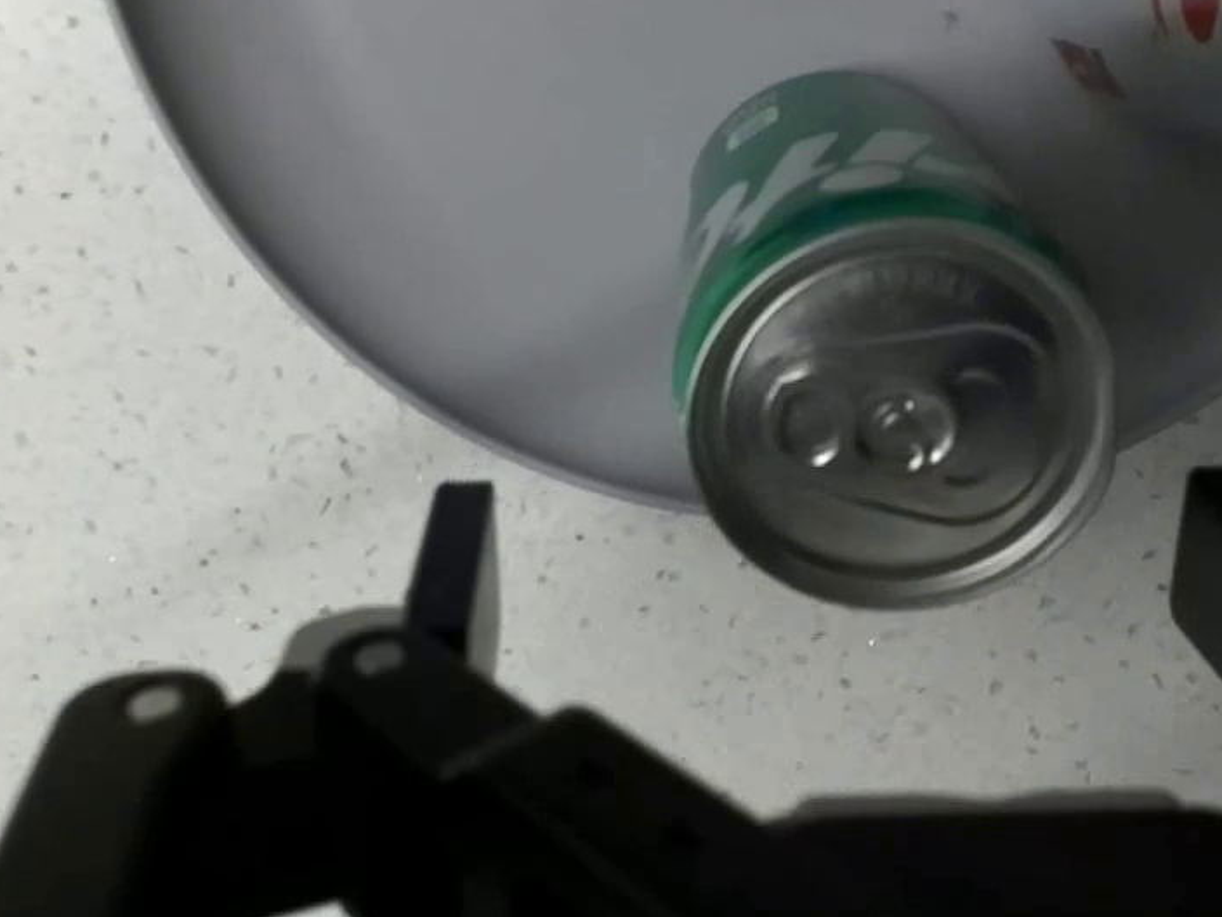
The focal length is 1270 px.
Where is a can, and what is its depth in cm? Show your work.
Pixel: (893, 358)
Endpoints: (679, 339), (1106, 339)
Size in pixels = 1106 - 679 = 427 px
Real size ≈ 5.1 cm
Distance from the camera = focal length × real size / size in pixels = 1270 × 5.1 / 427 = 15.2 cm
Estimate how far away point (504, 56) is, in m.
0.246
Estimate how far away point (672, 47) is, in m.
0.243
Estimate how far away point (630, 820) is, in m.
0.088
